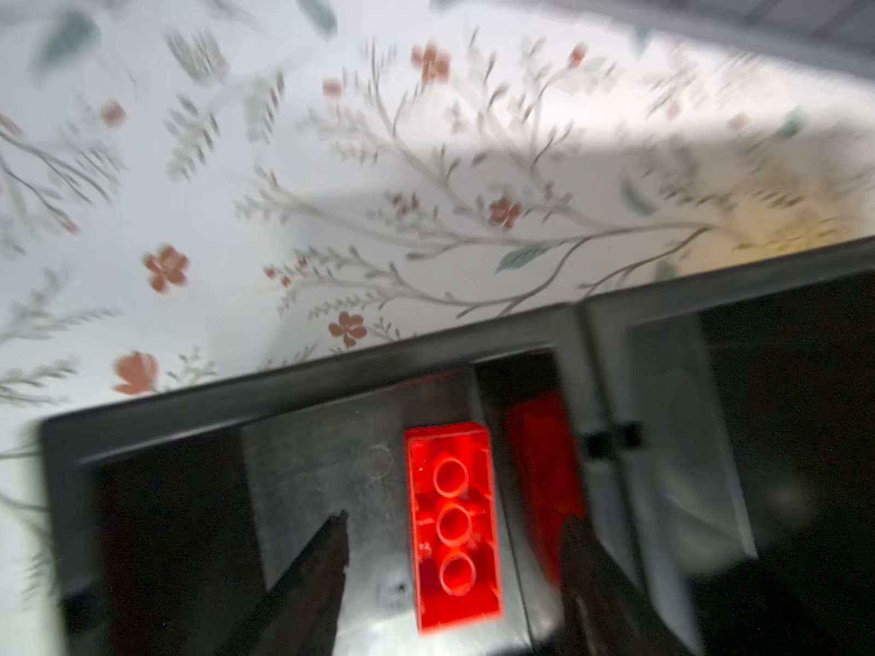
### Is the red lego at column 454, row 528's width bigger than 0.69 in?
Yes.

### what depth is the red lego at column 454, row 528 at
Estimated at 0.137 m.

